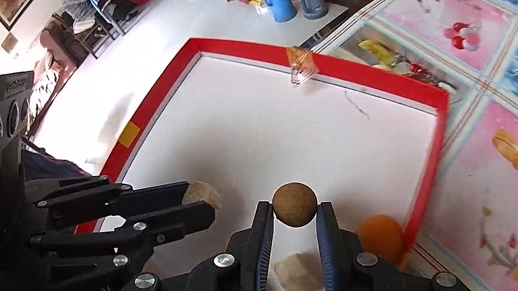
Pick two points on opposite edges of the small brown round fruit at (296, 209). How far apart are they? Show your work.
Real span ≈ 2.1 cm
Edge pixels: (288, 183), (302, 226)
Span in pixels = √((302 - 288)² + (226 - 183)²) = 45 px
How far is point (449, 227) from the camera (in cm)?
14.7
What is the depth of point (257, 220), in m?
0.103
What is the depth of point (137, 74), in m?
1.997
